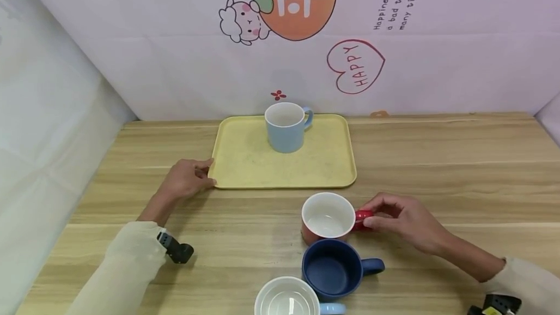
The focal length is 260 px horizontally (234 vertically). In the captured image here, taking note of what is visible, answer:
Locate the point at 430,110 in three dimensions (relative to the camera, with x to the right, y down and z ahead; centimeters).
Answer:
(35.5, -12.3, 60.7)

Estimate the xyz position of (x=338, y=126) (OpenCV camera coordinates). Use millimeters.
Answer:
(138, -80, 603)

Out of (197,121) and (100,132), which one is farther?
(197,121)

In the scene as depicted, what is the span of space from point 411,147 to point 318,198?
30.1cm

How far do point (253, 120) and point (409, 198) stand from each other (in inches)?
15.91

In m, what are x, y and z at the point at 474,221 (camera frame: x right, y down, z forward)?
(0.348, 0.128, 0.461)

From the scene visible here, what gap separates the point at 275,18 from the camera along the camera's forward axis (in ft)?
1.419

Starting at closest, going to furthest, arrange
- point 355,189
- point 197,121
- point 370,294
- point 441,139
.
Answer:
1. point 370,294
2. point 355,189
3. point 441,139
4. point 197,121

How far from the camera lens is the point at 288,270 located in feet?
1.410

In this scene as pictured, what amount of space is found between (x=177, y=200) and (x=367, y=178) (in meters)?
0.361

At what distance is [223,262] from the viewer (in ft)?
1.446

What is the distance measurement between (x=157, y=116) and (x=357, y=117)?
509 millimetres

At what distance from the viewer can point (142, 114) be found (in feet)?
2.215

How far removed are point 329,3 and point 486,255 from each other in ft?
1.494

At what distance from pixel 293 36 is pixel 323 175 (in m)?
0.296

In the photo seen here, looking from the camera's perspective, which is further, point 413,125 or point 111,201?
point 413,125

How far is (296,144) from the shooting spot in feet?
1.884

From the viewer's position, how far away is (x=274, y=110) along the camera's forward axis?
519 mm

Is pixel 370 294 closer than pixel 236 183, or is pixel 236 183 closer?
pixel 370 294

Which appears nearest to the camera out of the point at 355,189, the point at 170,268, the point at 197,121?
the point at 170,268

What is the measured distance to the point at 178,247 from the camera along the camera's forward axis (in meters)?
0.400

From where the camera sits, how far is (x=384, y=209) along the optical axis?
0.445 meters

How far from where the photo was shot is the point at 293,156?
1.865 ft
